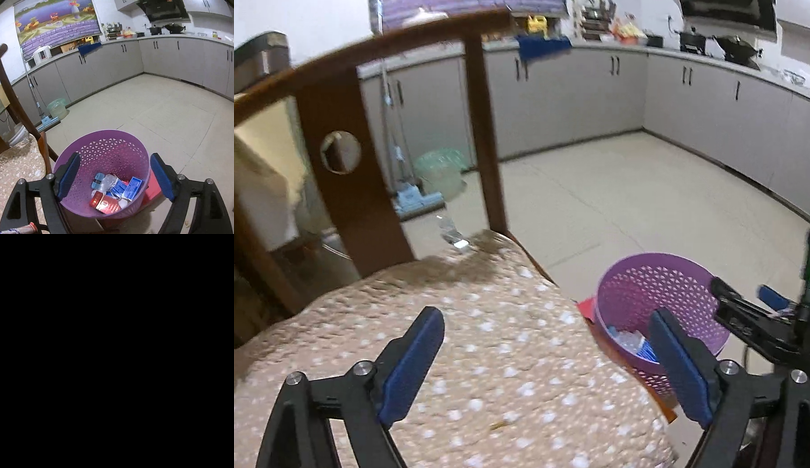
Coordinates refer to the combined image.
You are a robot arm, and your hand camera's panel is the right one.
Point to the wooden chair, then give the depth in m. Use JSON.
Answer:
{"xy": [368, 168], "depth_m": 0.299}

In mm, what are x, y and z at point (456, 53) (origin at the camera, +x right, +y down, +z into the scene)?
(-372, -960, 1226)

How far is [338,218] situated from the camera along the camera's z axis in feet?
1.004

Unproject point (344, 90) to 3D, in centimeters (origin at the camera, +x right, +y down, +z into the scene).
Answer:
(-21.2, -16.7, 24.3)

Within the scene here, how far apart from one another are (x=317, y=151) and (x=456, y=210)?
3.603 feet

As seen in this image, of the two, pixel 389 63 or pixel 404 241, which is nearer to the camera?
pixel 404 241

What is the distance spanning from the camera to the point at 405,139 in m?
1.370

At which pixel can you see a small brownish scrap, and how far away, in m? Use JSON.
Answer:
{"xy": [500, 424], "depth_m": 0.224}

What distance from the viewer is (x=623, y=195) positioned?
53.60 inches

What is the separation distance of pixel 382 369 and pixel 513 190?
1.421m

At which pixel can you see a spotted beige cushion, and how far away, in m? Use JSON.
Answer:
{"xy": [480, 366], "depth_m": 0.282}

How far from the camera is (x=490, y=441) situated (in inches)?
8.25

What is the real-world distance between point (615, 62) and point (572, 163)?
35.12 inches

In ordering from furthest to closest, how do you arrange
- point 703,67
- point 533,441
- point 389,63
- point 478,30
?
point 703,67 > point 389,63 > point 478,30 > point 533,441

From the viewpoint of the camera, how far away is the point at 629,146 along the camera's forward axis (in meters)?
1.912

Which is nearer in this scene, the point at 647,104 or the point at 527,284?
the point at 527,284

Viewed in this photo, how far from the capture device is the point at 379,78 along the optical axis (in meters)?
1.107

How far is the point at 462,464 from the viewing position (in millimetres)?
190

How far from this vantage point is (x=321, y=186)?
276 millimetres

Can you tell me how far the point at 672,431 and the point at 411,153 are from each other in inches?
65.62
